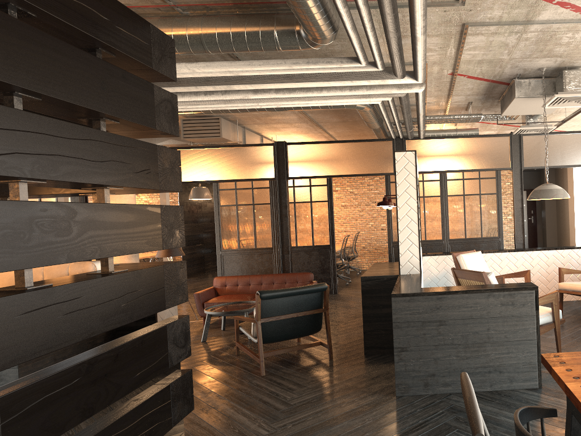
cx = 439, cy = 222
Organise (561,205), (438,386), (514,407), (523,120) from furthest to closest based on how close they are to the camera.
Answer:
(561,205)
(523,120)
(438,386)
(514,407)

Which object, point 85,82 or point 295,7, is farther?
point 295,7

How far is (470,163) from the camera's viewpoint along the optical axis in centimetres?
796

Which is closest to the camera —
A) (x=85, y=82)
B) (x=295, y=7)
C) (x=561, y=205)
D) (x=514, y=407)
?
(x=85, y=82)

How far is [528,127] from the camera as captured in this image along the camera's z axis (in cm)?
746

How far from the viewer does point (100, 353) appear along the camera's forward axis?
2.42 meters

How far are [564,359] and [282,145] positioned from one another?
6847 millimetres

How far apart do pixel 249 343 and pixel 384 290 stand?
197 cm

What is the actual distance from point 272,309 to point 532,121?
16.4 feet

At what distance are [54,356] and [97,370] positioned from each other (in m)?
0.24

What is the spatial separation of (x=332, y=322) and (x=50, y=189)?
399 centimetres

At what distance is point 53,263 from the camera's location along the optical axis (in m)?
2.14

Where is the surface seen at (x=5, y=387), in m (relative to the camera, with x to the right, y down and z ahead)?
(-1.78, 0.67, 1.93)

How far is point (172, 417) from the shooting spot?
3068 millimetres

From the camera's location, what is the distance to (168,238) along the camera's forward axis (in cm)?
311

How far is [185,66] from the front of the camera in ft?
12.8

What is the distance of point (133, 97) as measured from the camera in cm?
280

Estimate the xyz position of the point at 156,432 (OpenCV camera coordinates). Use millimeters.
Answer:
(-1729, 1284, 2887)

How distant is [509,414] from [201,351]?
3.81 metres

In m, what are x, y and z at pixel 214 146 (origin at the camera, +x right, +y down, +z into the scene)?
(-3.73, -1.25, 7.78)

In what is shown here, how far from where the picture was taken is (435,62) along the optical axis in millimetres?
5183

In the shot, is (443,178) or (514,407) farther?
(443,178)
